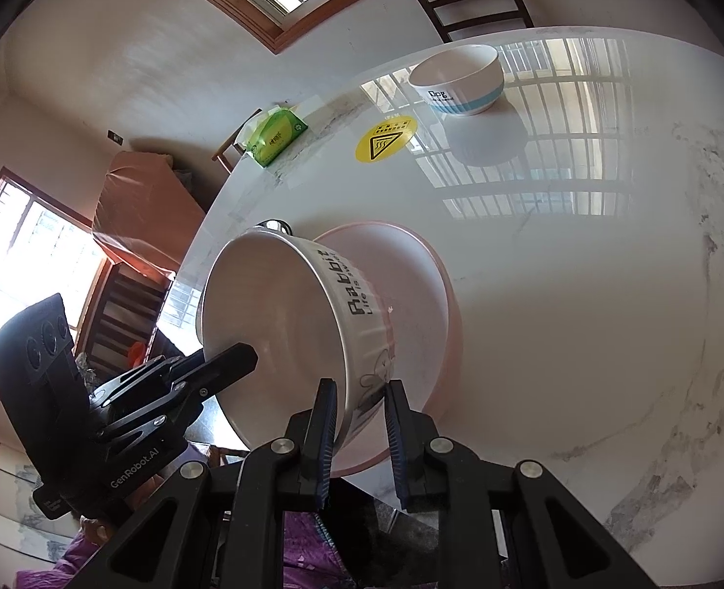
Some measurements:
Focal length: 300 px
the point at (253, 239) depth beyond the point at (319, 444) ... 0.064 m.
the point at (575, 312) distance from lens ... 0.157 m.
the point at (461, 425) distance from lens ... 0.171 m.
